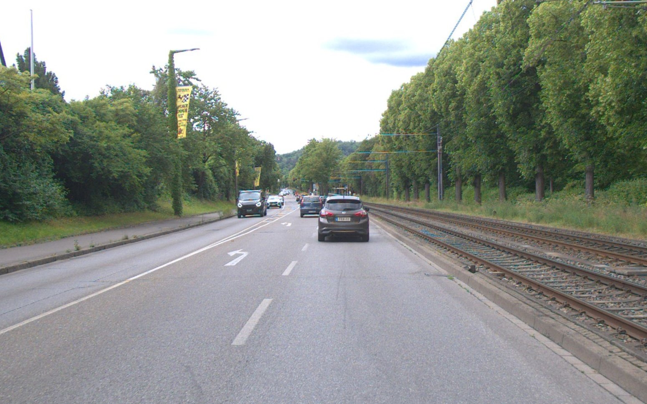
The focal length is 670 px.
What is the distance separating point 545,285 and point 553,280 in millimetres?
1914

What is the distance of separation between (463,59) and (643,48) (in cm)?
2494

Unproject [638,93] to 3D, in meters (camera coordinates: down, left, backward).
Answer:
(-4.15, -12.55, -26.27)

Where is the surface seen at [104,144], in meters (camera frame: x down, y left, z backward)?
(-2.54, 10.09, -31.56)

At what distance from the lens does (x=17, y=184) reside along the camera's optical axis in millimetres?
24799

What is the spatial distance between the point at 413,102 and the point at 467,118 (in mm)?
22043

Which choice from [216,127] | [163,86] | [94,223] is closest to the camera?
[94,223]

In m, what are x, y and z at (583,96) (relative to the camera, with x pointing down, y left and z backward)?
(-4.93, -12.81, -32.52)

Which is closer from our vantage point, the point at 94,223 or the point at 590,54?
the point at 94,223

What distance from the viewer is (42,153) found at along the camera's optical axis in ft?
93.4

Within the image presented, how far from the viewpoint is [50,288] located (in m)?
12.2

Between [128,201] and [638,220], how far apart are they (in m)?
29.4

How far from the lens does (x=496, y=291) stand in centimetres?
1015

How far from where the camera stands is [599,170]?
3684 cm

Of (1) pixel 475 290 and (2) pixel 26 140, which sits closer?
(1) pixel 475 290

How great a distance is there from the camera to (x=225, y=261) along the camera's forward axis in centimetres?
1594

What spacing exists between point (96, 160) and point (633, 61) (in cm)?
2376

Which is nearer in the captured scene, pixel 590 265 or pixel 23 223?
pixel 590 265

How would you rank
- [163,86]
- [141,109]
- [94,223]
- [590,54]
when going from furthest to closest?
[163,86], [141,109], [590,54], [94,223]

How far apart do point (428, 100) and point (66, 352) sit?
62.5 m

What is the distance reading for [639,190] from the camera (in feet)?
95.1

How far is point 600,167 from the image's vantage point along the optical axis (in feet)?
113

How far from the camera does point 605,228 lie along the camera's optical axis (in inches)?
952
